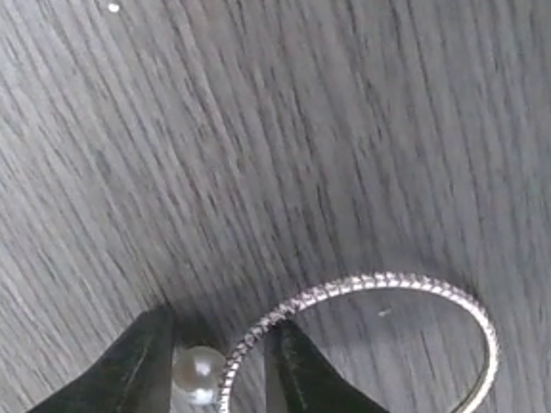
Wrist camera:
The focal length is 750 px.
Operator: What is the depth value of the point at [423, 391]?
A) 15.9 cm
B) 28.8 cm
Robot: A
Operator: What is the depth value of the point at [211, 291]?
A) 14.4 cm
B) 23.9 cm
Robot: A
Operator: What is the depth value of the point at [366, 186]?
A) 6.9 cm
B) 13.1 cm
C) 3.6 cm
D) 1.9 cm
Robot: B
